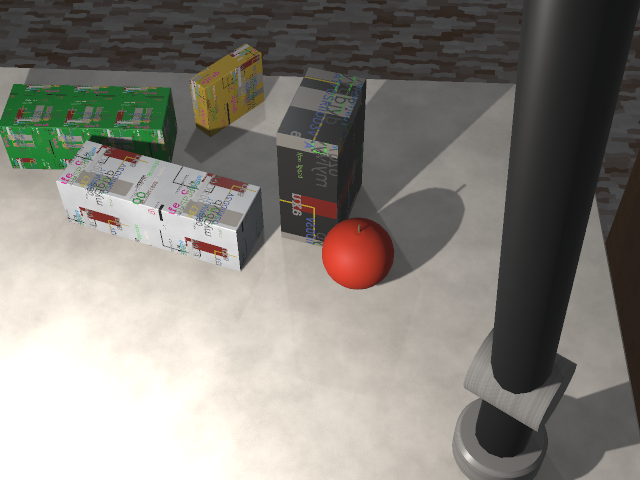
Give me the range from the camera to the box at pixel <227, 89>. Reply in plain English.
The picture puts the box at pixel <227, 89> at a depth of 3.6 feet.

So how far away from us is the spot at <283, 235> in this picture? Reply in plain English.
The depth of the spot at <283, 235> is 3.4 feet.

Find the depth of the spot at <550, 131>. Reply in plain English.
The spot at <550, 131> appears at a camera distance of 1.5 feet.

Guess how far the spot at <606, 217> is from the lens. Reply in plain English.
The estimated depth of the spot at <606, 217> from the camera is 6.7 feet.

What's the distance between the spot at <550, 131> and the box at pixel <227, 89>? Reply in plain English.
Straight-line distance, the spot at <550, 131> to the box at pixel <227, 89>: 2.3 feet.

